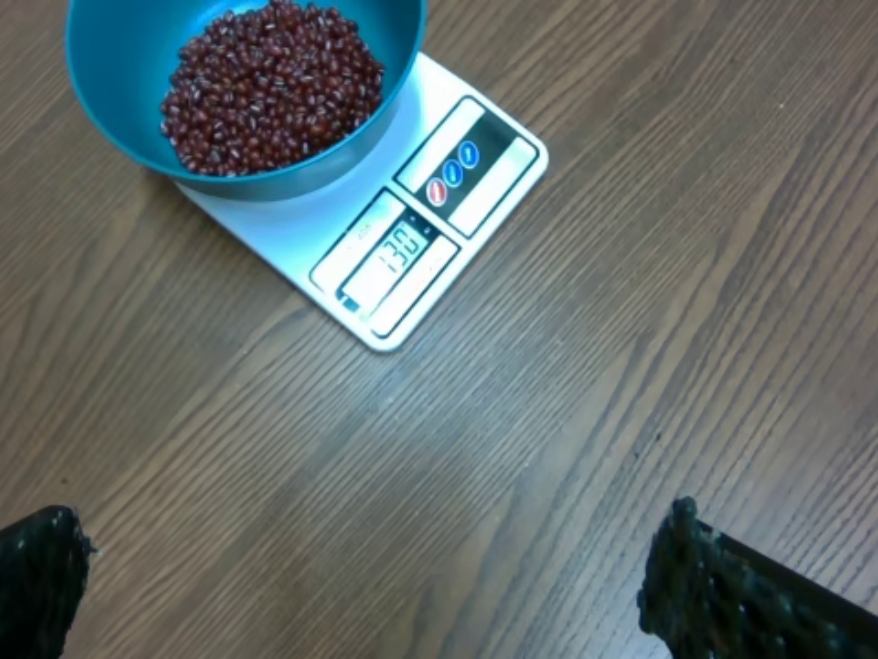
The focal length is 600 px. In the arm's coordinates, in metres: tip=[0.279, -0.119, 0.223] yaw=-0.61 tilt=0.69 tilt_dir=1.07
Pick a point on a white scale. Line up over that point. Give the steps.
White scale: at (419, 240)
Going straight down, the gripper lands at: (411, 491)
Gap right in the picture ≈ 0.006 m
Gap up in the picture ≈ 0.135 m
Picture right, in the arm's axes = (cos(yaw), sin(yaw)) = (cos(-0.61), sin(-0.61)) = (0.820, -0.573)
Picture up, in the arm's axes = (-sin(yaw), cos(yaw)) = (0.573, 0.820)
Move = gap right × picture right + gap up × picture up = 0.006 × (0.820, -0.573) + 0.135 × (0.573, 0.820) = (0.082, 0.107) m
New position = tip + move = (0.279, -0.119) + (0.082, 0.107) = (0.361, -0.012) m
Length of the move = √(0.082² + 0.107²) = 0.135 m
Lined up before moving (within 0.02 m)? 0.135 ≥ 0.02, so no
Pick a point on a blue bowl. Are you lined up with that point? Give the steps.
Blue bowl: at (108, 83)
Going straight down, the gripper lands at: (411, 491)
Gap right in the picture ≈ -0.145 m
Gap up in the picture ≈ 0.193 m
Picture right, in the arm's axes = (cos(yaw), sin(yaw)) = (cos(-0.61), sin(-0.61)) = (0.820, -0.573)
Picture up, in the arm's axes = (-sin(yaw), cos(yaw)) = (0.573, 0.820)
Move = gap right × picture right + gap up × picture up = -0.145 × (0.820, -0.573) + 0.193 × (0.573, 0.820) = (-0.008, 0.241) m
New position = tip + move = (0.279, -0.119) + (-0.008, 0.241) = (0.271, 0.122) m
Length of the move = √((-0.008)² + 0.241²) = 0.241 m
Lined up (within 0.02 m)? 0.241 ≥ 0.02, so no
